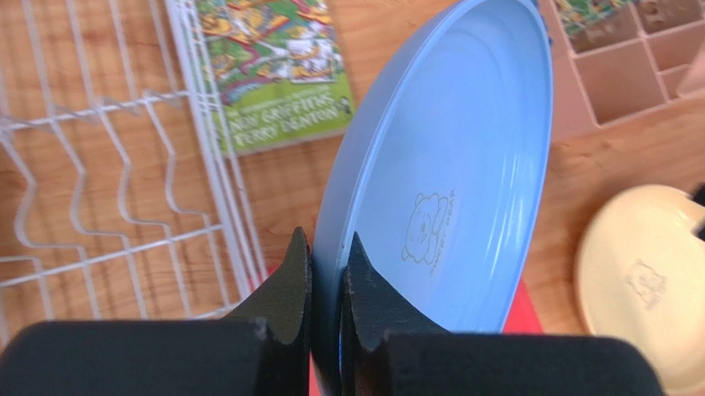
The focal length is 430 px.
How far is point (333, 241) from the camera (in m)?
0.108
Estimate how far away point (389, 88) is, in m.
0.114
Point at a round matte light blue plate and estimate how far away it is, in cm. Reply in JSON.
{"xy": [434, 187], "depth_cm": 19.0}
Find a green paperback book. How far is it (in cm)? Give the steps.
Location: (271, 64)
Endpoints: (207, 49), (331, 16)
Span in pixels = √((331 − 207)² + (49 − 16)²) = 128 px
Real span ≈ 11.0 cm
Distance = focal length × real span ÷ span in pixels = 430 × 11.0 ÷ 128 = 37.0 cm
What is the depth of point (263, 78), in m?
0.358
